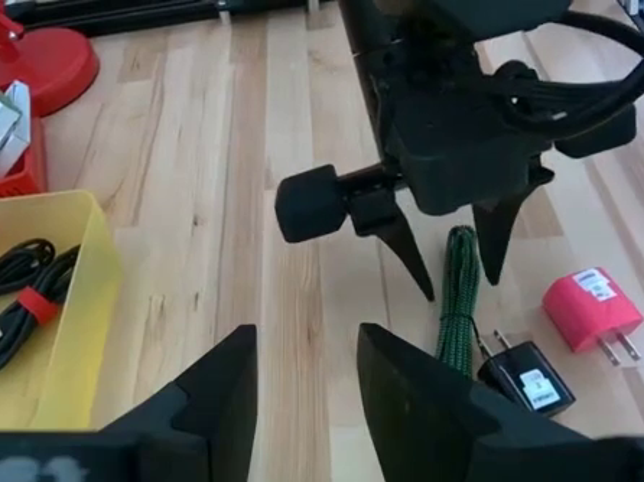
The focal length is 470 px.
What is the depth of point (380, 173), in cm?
26.7
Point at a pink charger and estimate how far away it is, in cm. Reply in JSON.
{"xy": [594, 315], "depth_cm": 27.0}
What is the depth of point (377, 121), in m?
0.242
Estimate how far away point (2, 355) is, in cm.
33.2
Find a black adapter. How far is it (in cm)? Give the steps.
Pixel: (517, 373)
Edge pixels: (478, 344), (572, 402)
Size in pixels = √((572 − 478)² + (402 − 344)²) = 110 px
Actual size ≈ 6.4 cm
Distance from the camera = focal length × actual size / size in pixels = 470 × 6.4 / 110 = 27.3 cm
